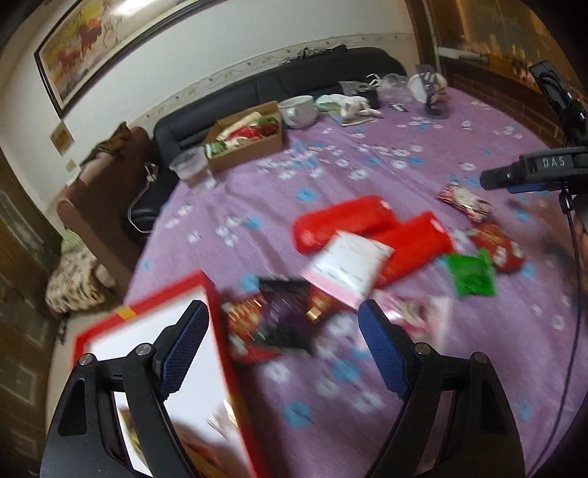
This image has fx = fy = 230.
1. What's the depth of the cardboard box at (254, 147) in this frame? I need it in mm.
Close to 418 millimetres.
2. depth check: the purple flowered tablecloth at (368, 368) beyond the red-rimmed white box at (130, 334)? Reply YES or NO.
NO
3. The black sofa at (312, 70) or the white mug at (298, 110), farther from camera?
The black sofa.
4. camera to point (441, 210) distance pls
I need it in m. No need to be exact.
Point (441, 210) sits about 0.21 metres away.
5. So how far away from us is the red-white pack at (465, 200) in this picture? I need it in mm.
Estimated at 193 millimetres.
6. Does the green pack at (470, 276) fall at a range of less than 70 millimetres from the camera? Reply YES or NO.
NO
